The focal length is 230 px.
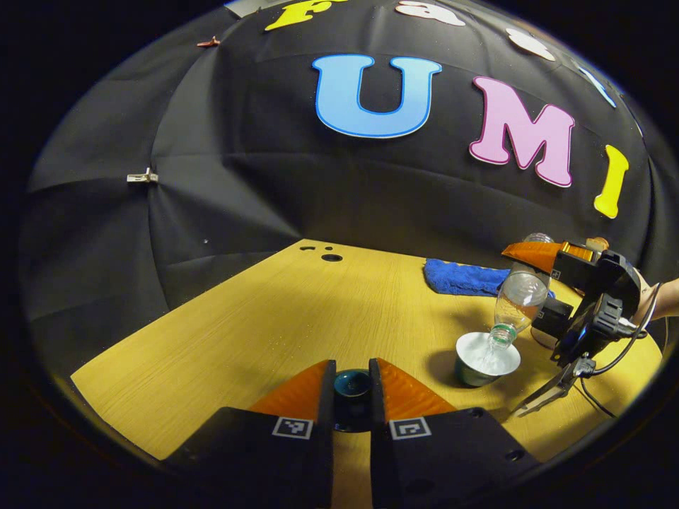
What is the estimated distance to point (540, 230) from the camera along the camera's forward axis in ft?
1.510

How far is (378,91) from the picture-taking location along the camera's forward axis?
41.8 cm

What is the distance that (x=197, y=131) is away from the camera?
0.497 metres

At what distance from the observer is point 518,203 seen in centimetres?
45.4

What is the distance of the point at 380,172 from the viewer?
1.749 feet

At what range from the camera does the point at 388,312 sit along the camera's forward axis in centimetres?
34.9

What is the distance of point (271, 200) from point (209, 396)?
1.998 feet

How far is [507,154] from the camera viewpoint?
0.401 meters

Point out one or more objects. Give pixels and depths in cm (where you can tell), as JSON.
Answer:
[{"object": "dark teal teacup lid", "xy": [351, 387]}, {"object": "wooden table", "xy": [262, 325], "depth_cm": 28.2}, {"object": "open teacup", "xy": [485, 358], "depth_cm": 17.3}]

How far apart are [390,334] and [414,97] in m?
0.584

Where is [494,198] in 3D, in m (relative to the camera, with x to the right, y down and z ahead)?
(0.402, -0.170, 0.472)

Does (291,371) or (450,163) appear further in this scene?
(450,163)

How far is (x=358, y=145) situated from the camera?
50.9cm

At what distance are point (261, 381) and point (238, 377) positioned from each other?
1.01 inches

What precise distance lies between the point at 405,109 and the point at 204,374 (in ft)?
2.198

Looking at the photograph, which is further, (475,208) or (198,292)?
(198,292)

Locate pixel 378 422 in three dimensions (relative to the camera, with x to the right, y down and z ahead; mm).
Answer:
(15, 78, 67)
